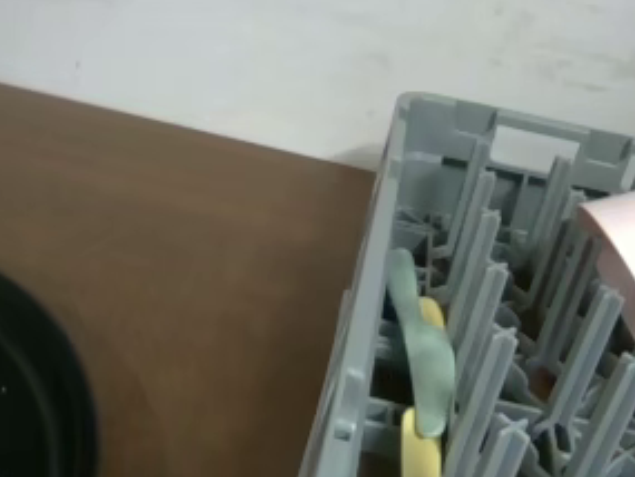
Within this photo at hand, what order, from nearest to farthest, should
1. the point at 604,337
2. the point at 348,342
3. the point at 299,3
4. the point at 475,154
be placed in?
the point at 348,342, the point at 604,337, the point at 475,154, the point at 299,3

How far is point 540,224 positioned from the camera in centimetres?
50.4

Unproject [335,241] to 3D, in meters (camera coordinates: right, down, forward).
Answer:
(0.013, 0.002, 0.517)

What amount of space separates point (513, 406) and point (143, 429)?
0.589ft

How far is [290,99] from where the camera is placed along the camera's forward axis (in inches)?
24.69

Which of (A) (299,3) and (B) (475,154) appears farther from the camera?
(A) (299,3)

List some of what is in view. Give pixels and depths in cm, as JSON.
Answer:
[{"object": "green spoon", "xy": [419, 346], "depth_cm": 35.4}]

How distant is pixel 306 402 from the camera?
0.367 meters

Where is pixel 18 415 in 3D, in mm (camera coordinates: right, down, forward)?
(-133, 79, 328)

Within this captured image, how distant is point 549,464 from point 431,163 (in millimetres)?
243

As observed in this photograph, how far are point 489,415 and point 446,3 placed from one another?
372mm

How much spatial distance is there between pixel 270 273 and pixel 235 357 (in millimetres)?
91

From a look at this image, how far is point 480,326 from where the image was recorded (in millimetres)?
336

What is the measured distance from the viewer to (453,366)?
13.21 inches

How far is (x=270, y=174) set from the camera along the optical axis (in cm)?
59.9

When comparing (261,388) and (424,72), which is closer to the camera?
(261,388)

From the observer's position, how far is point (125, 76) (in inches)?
25.66

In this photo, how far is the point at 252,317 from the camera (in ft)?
1.391
